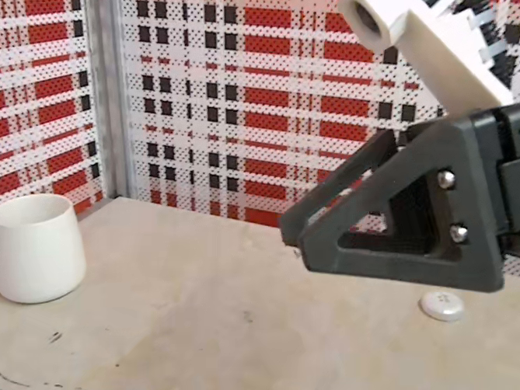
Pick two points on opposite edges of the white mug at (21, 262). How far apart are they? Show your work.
Real size ~ 11.0 cm
Edges: (8, 199), (30, 302)
Size in pixels = sqrt((30 - 8)**2 + (302 - 199)**2) = 105 px
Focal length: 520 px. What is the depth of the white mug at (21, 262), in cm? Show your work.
Depth = focal length * real size / size in pixels = 520 * 11.0 / 105 = 54.5 cm
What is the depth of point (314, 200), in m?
0.26
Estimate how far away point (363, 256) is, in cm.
22.9
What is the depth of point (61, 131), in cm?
77.0
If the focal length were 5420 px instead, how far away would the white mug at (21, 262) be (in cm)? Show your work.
Depth = focal length * real size / size in pixels = 5420 * 11.0 / 105 = 567.8 cm
